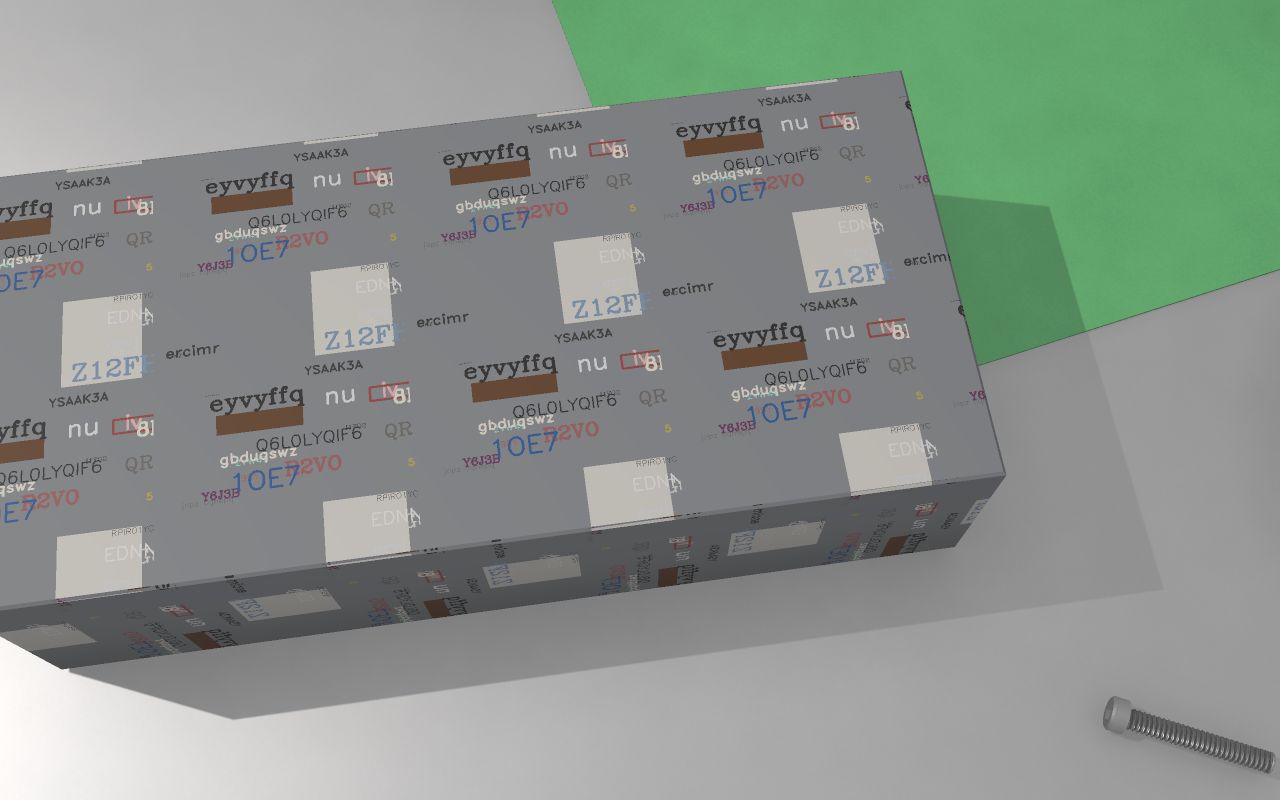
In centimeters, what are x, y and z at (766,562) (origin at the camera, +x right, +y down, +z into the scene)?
(3.4, 4.4, 37.5)

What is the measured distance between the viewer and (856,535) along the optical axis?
363 millimetres

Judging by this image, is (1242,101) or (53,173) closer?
(53,173)

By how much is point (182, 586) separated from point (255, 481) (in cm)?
3.0

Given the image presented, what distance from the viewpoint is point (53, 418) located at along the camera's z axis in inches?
13.32

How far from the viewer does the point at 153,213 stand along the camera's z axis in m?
0.361

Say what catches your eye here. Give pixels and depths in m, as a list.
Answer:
- box (477, 369): 0.343 m

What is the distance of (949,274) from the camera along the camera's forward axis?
1.160 feet

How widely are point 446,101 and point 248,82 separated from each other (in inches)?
2.59

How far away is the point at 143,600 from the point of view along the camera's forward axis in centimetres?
32.9

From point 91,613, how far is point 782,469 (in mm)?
170

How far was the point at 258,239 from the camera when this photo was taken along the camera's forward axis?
358 mm

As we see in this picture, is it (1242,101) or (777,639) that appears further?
(1242,101)

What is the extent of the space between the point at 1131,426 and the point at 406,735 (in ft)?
0.740

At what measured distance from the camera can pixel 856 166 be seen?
14.42 inches

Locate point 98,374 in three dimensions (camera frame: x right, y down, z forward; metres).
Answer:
(-0.135, -0.006, 0.343)

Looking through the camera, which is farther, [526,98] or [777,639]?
[526,98]

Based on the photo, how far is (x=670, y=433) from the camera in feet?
1.104
